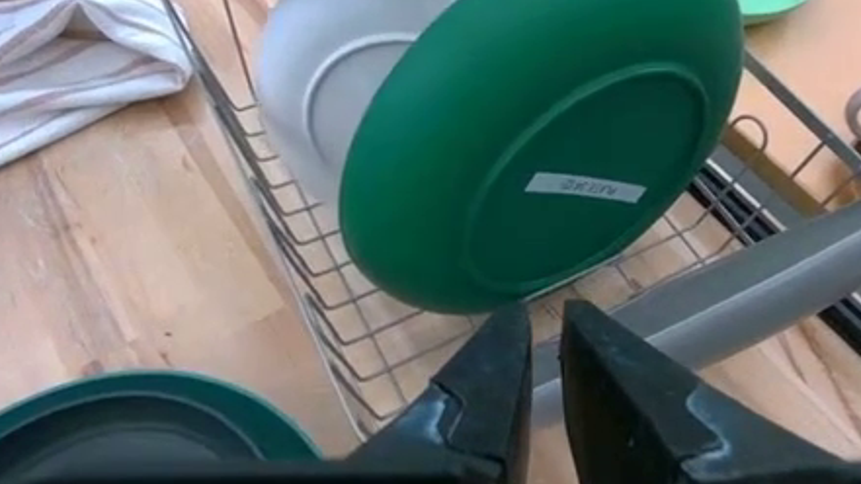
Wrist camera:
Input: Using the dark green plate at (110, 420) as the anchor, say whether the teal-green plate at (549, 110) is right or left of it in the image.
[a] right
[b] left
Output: a
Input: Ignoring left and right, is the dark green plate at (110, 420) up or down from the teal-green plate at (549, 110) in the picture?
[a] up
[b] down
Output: b
